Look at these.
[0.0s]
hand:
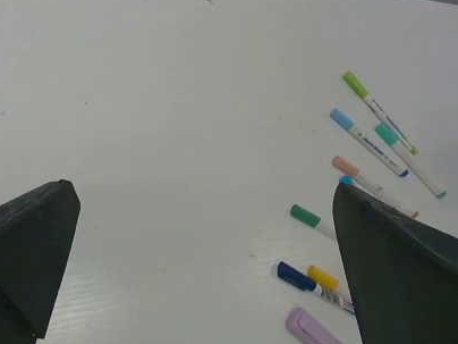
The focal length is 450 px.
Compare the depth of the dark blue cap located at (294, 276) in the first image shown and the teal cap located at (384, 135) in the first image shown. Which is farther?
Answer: The teal cap
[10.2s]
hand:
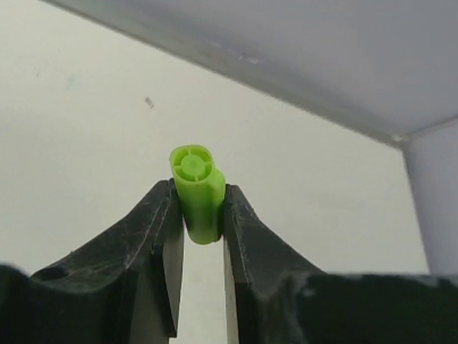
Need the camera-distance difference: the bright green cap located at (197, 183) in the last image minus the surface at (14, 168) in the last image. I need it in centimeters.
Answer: Roughly -22.5 centimeters
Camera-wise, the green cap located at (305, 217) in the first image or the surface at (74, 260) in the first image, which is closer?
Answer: The surface at (74, 260) in the first image
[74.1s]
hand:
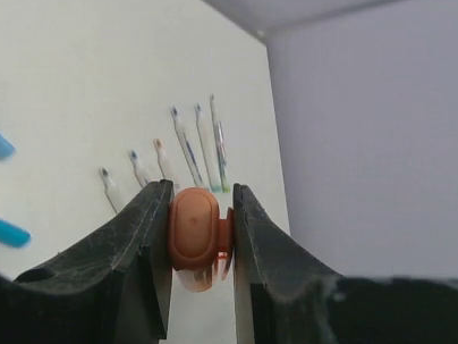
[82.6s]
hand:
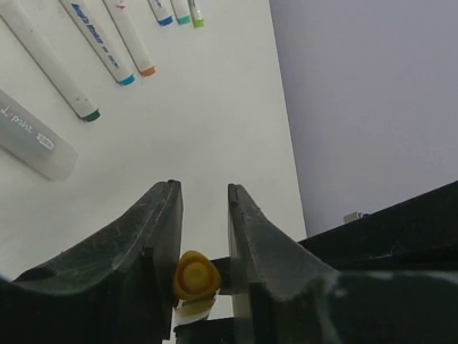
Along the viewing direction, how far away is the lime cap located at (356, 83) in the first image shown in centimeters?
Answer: Roughly 59.2 centimeters
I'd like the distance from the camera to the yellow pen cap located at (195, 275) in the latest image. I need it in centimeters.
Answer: Roughly 12.4 centimeters
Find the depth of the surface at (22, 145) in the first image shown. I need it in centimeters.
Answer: Roughly 38.6 centimeters
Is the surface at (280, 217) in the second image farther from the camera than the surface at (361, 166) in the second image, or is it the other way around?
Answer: The surface at (361, 166) in the second image
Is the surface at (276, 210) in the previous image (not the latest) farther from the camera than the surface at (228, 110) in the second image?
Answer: Yes
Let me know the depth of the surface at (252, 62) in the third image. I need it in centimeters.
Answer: Roughly 77.5 centimeters
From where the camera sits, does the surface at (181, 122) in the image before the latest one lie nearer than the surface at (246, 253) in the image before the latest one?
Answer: No
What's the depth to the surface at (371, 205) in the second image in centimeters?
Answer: Roughly 70.2 centimeters
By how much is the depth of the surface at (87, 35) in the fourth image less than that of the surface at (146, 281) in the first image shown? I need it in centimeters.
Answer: 9.6 centimeters
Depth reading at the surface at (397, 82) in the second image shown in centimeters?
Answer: Roughly 69.2 centimeters
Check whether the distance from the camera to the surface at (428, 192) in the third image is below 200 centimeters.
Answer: Yes
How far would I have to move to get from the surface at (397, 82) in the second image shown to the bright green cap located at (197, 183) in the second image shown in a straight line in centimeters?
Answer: Roughly 65.5 centimeters
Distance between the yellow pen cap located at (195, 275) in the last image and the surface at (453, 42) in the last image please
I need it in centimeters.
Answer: Roughly 65.5 centimeters
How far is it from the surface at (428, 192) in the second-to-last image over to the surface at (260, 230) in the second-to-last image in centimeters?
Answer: Roughly 78.3 centimeters
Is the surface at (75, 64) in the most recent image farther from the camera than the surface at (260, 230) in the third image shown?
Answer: Yes
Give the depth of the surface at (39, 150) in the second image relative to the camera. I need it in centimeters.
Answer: Roughly 35.8 centimeters
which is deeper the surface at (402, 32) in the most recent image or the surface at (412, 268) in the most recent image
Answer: The surface at (402, 32) in the most recent image
